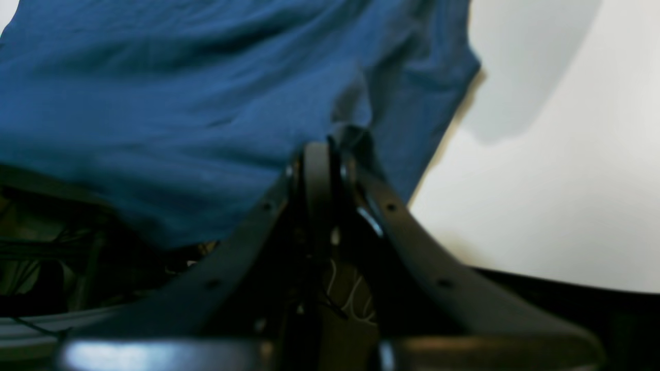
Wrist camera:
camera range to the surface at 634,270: 19.8 cm
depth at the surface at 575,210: 21.3 cm
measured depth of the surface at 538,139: 23.0 cm
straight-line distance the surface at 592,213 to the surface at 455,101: 13.3 cm
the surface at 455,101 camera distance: 24.0 cm
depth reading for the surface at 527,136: 23.2 cm
